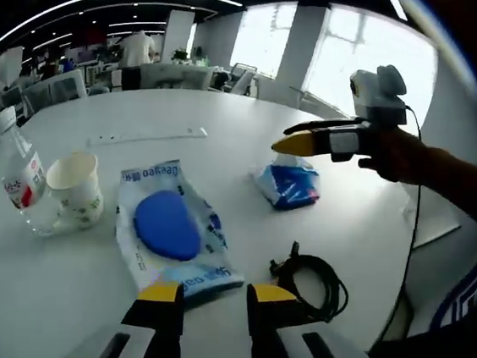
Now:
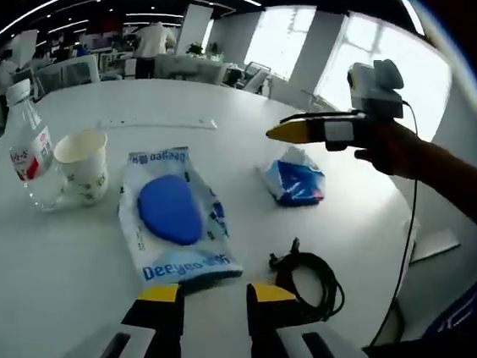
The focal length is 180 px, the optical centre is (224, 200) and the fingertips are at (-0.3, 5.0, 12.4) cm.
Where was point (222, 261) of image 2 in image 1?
[223, 273]
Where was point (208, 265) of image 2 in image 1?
[209, 279]
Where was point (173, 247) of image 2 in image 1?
[173, 264]
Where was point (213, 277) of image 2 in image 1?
[215, 289]
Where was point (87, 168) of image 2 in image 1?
[80, 193]
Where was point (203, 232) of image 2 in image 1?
[201, 245]
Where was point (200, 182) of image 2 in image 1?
[194, 194]
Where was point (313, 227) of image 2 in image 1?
[310, 227]
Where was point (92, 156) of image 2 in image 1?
[84, 181]
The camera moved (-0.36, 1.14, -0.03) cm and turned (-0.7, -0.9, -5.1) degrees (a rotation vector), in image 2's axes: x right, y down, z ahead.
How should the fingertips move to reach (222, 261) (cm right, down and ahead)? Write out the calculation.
Match in image 1: (223, 273)
Lens distortion: small
Corrected for the turn = (223, 273) rotated by (0.7, 0.9, 5.1) degrees = (219, 270)
Parallax in y = 270 - 261 = 9 px, too small to triangulate
Depth: about 18.6 cm
Right of the camera: about -0.1 cm
Down from the camera: about 6.5 cm
Offset = (right, down, depth) - fingertips = (-0.1, 6.5, 18.6) - (-0.3, 5.0, 12.4) = (0.2, 1.5, 6.2) cm
Would the fingertips close on that exact spot? no
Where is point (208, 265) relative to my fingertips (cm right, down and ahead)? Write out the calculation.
Match in image 1: (209, 279)
Lens distortion: too large to triangulate
Depth: about 17.2 cm
Right of the camera: about -1.6 cm
Down from the camera: about 6.5 cm
Offset = (right, down, depth) - fingertips = (-1.6, 6.5, 17.2) - (-0.3, 5.0, 12.4) = (-1.3, 1.5, 4.8) cm
Would the fingertips close on that exact spot? no
